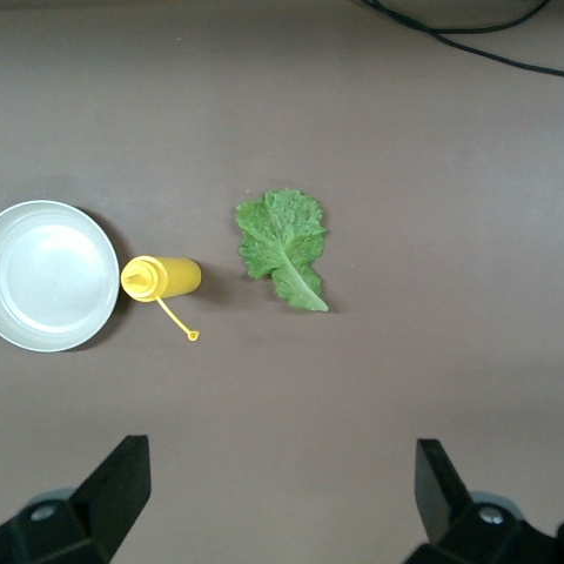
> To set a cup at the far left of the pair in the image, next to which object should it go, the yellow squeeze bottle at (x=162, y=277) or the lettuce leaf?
The yellow squeeze bottle
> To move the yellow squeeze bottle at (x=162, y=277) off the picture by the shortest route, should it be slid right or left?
Left
